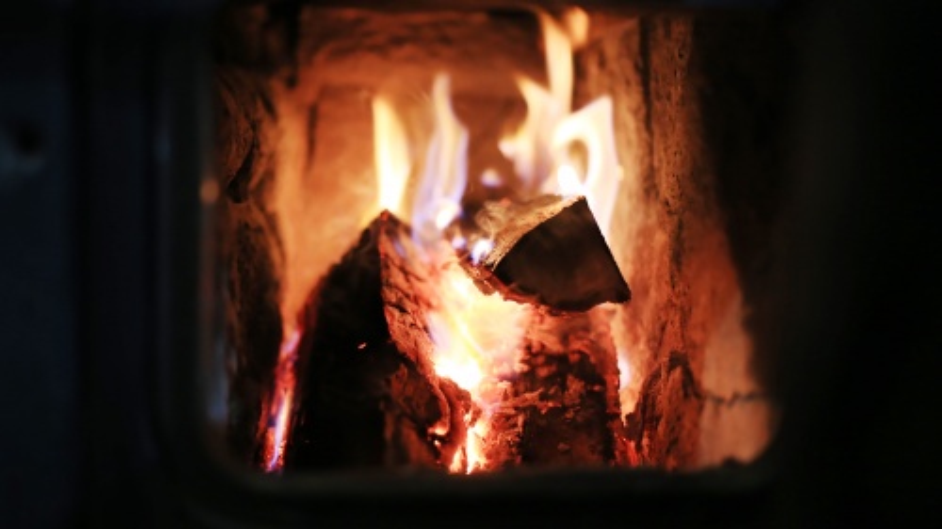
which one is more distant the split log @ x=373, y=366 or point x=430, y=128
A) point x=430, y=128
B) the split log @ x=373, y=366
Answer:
A
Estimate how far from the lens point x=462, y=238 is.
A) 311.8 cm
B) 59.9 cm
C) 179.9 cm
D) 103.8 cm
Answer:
D
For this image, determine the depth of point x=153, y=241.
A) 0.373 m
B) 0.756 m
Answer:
B
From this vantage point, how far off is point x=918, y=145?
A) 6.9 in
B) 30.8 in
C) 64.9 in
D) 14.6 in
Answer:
B
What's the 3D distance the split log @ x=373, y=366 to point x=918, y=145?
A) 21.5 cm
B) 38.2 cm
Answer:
B
